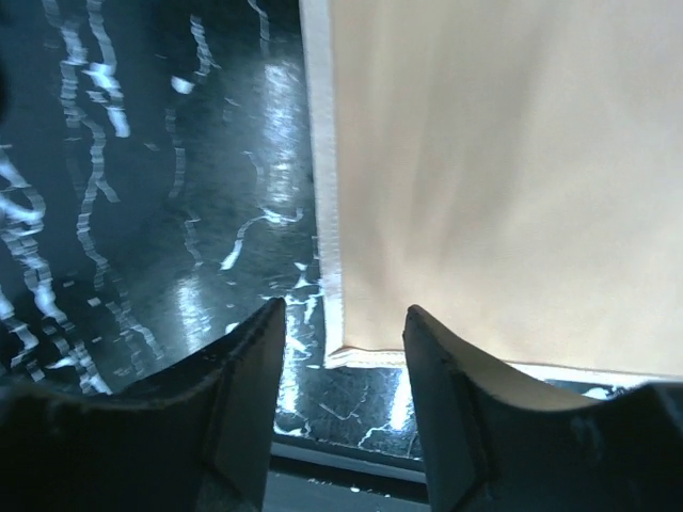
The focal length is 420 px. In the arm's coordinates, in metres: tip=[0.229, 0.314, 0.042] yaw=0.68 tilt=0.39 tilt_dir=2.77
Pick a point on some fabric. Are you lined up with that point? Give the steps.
Fabric: pixel (498, 139)
Spot straight below the gripper: (357, 267)
Gap right in the picture ≈ 0.048 m
Gap up in the picture ≈ 0.056 m
Picture right, in the arm's axes = (cos(yaw), sin(yaw)) = (cos(0.68), sin(0.68)) = (0.778, 0.629)
Picture up, in the arm's axes = (-sin(yaw), cos(yaw)) = (-0.629, 0.778)
Move = gap right · picture right + gap up · picture up = 0.048 · (0.778, 0.629) + 0.056 · (-0.629, 0.778) = (0.002, 0.074) m
Target = tip + move = (0.229, 0.314) + (0.002, 0.074) = (0.231, 0.388) m
Length of the move = √(0.002² + 0.074²) = 0.074 m
Lined up (within 0.02 m)? 0.074 ≥ 0.02, so no
